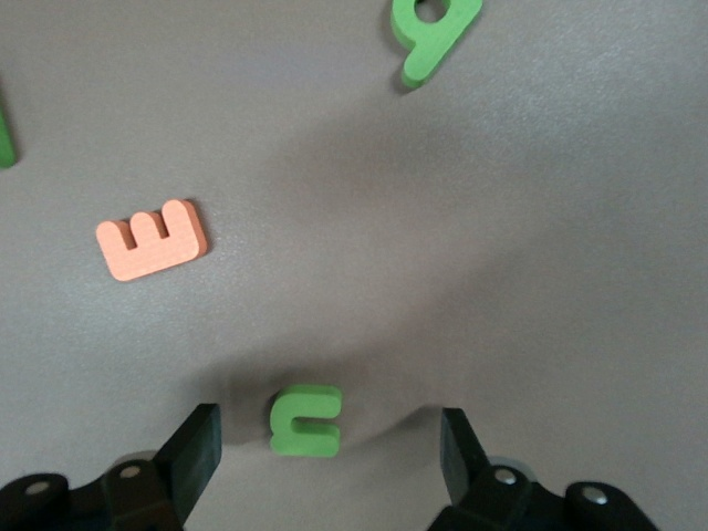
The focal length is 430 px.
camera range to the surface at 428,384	15.5 centimetres
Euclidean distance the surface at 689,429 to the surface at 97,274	22.2 centimetres
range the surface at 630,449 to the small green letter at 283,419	12.9 centimetres
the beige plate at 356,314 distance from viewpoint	no beige plate in this image
